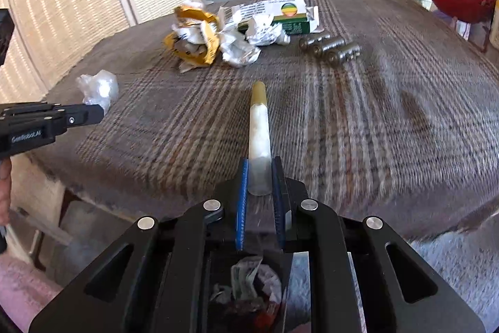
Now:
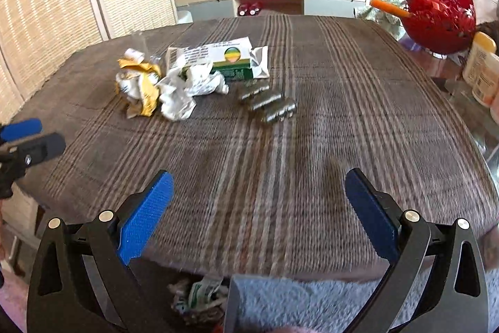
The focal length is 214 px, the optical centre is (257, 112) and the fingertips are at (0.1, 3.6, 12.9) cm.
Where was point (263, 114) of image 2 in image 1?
[334, 53]
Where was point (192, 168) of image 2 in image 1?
[270, 104]
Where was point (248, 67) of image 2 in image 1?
[305, 20]
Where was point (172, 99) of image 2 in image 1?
[233, 48]
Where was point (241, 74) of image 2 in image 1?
[299, 28]
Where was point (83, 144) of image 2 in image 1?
[128, 103]
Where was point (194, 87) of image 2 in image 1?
[258, 34]
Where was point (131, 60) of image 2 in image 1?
[191, 8]
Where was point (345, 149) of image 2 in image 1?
[411, 82]
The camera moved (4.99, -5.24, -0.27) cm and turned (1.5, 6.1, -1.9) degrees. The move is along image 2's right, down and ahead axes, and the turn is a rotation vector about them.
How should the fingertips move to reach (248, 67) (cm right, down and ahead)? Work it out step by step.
Match in image 1: (305, 20)
Lens distortion: too large to triangulate
Estimated depth ≈ 26.3 cm
Right of the camera ≈ -1.1 cm
Down from the camera ≈ -5.7 cm
Offset = (right, down, depth) − fingertips = (-1.1, -5.7, 26.3) − (0.1, 3.6, 12.9) = (-1.2, -9.3, 13.4) cm
If I closed now, would that point be between the fingertips? no
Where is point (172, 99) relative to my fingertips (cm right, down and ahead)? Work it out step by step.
Match in image 1: (233, 48)
Lens distortion: small
With the camera's turn undone = (233, 48) rotated by (-1.5, -6.1, 1.9) degrees = (212, 52)
Shift in y = 52 − 99 = -47 px
Pixels from centre = 52 − 112 = -60 px
Depth = (focal length × move down − pixels from centre × move ahead) / shift = (214 × (-5.24) − (-60) × (-0.27)) / (-47) = (-1121.36 − 16.2) / (-47) = -1137.56 / (-47) = 24.2 cm
Right of the camera ≈ -10.2 cm
Down from the camera ≈ -1.6 cm
Offset = (right, down, depth) − fingertips = (-10.2, -1.6, 24.2) − (0.1, 3.6, 12.9) = (-10.3, -5.2, 11.3) cm
If I closed now, would that point be between the fingertips? no
